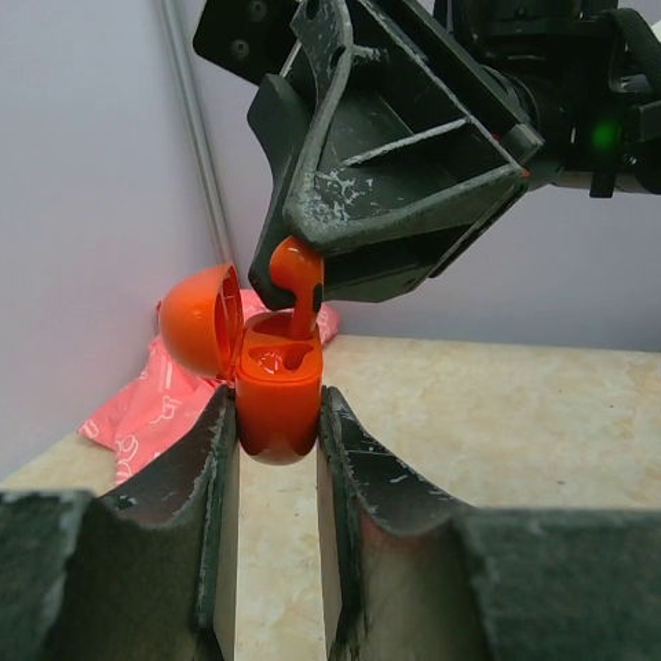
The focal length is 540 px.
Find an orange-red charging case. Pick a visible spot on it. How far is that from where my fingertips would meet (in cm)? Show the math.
Where the fingertips would meet: at (281, 400), depth ≈ 14.9 cm
Orange-red charging case: at (273, 368), depth ≈ 12.2 cm
Ahead = object depth - fingertip depth = 12.2 - 14.9 = -2.7 cm
Right of the fingertips ≈ -0.2 cm
Down from the fingertips ≈ -1.1 cm
Straight-line distance = √(ahead² + right² + down²) = √((-2.7)² + (-0.2)² + (-1.1)²) = 2.9 cm
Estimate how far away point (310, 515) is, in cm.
52.0
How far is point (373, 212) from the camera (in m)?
0.14
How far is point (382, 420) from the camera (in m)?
0.65
